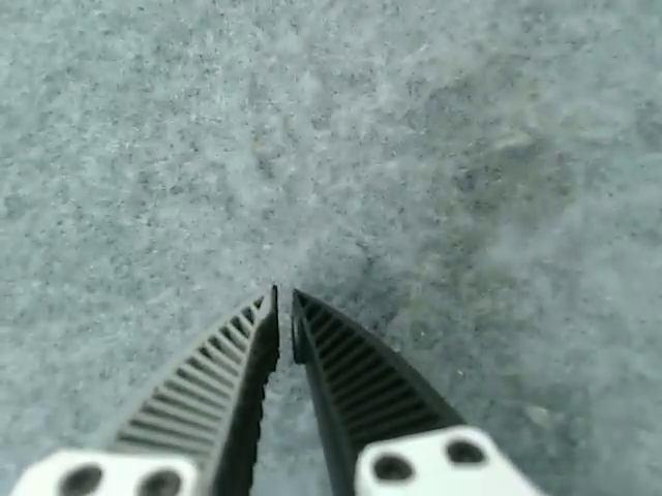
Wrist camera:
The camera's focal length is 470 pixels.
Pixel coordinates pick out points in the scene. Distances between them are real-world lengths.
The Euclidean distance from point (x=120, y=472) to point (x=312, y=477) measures 9 cm.
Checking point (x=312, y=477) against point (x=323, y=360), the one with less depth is point (x=323, y=360).
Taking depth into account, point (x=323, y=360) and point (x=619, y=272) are 11 cm apart.
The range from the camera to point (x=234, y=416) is 9 cm.
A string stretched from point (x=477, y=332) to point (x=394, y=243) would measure 4 cm.
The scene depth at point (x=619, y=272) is 15 cm.
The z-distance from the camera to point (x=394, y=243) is 16 cm.
